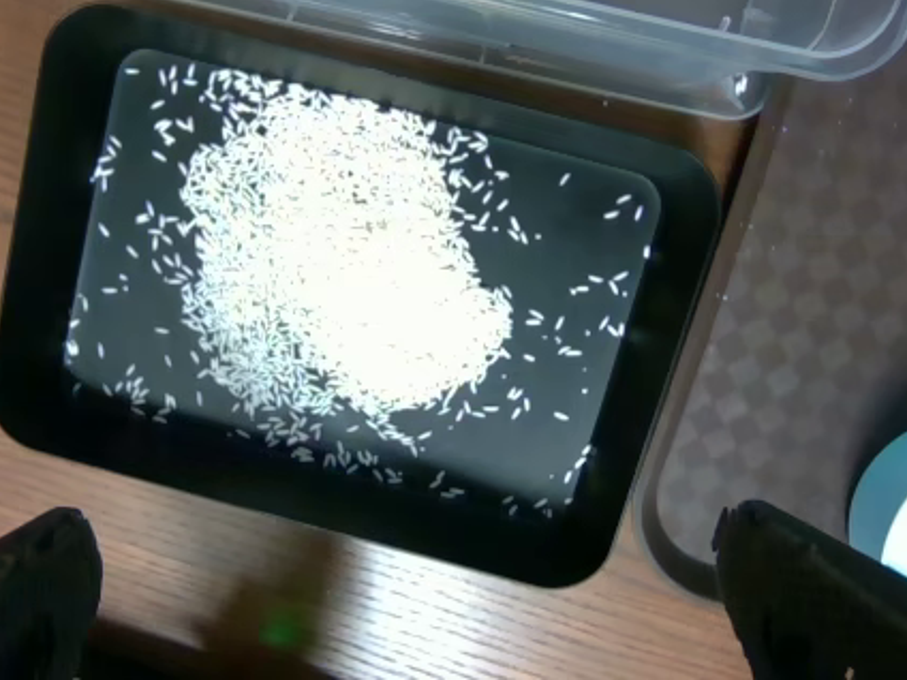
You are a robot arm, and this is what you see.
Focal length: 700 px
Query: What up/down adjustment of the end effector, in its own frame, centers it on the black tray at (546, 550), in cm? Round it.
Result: The up/down offset of the black tray at (546, 550) from the tool axis, in the gripper frame, is 17 centimeters down.
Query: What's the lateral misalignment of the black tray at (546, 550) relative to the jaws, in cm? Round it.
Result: Relative to the jaws, the side-to-side position of the black tray at (546, 550) is 7 centimeters right.
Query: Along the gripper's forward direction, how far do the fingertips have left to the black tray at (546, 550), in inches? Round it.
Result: The fingertips would draw even with the black tray at (546, 550) after a forward move of 6 inches.
